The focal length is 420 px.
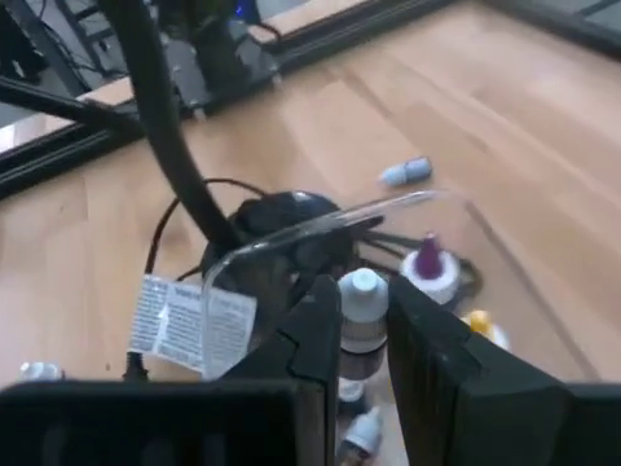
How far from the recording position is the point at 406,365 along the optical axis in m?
0.081

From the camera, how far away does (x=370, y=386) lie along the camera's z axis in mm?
272

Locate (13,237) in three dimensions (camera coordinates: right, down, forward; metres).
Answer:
(-0.325, 0.005, 0.467)

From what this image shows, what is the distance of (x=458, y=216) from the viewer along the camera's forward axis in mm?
350

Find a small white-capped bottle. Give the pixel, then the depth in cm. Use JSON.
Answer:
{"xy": [362, 297], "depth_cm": 10.3}

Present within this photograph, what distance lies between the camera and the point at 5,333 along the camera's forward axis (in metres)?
0.380

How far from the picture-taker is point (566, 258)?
0.304 metres

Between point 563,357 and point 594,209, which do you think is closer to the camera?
point 563,357

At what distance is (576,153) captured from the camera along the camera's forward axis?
1.202 ft

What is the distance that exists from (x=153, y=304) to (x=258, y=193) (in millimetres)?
159

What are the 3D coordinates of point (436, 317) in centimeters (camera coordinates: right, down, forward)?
(2.4, 1.6, 7.9)

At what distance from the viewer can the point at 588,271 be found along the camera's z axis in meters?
0.293

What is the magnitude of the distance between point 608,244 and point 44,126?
2.256 ft

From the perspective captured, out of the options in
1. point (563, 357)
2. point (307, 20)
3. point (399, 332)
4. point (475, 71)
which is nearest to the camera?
point (399, 332)

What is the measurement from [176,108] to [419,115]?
288 millimetres

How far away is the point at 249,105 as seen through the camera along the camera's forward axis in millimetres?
535

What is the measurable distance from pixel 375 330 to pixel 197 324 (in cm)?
21.8

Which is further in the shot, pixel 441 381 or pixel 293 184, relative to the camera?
pixel 293 184
